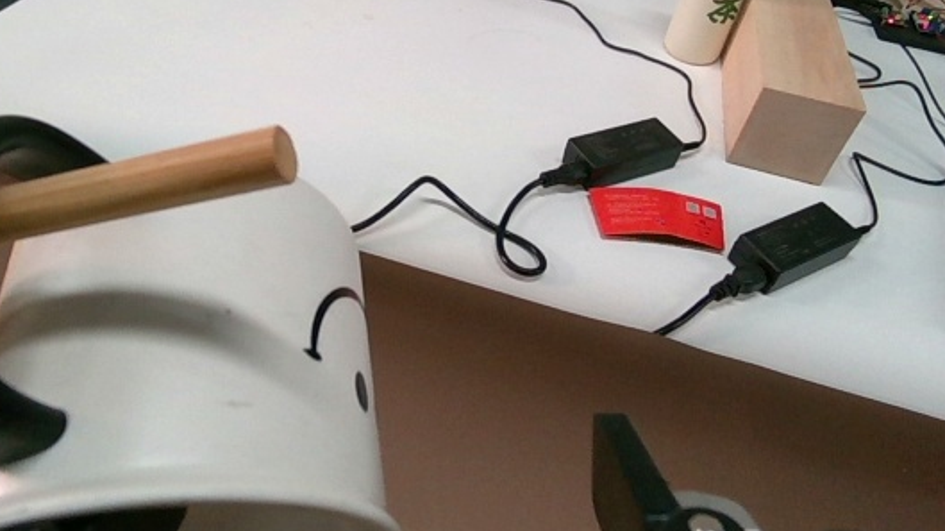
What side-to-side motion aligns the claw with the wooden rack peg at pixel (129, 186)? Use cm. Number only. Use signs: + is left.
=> +4.0
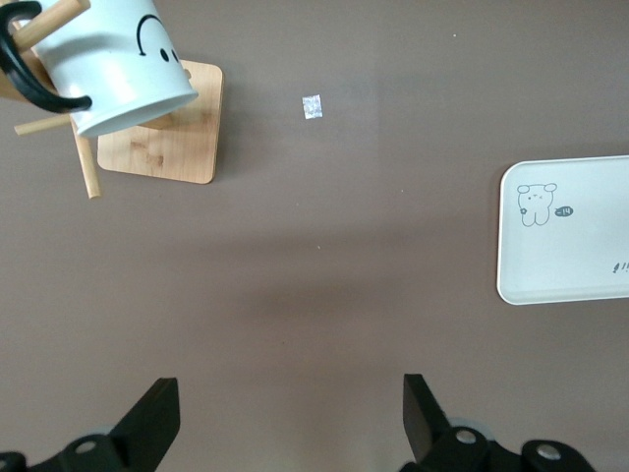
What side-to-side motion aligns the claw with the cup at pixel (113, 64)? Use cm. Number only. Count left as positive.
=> +12.5
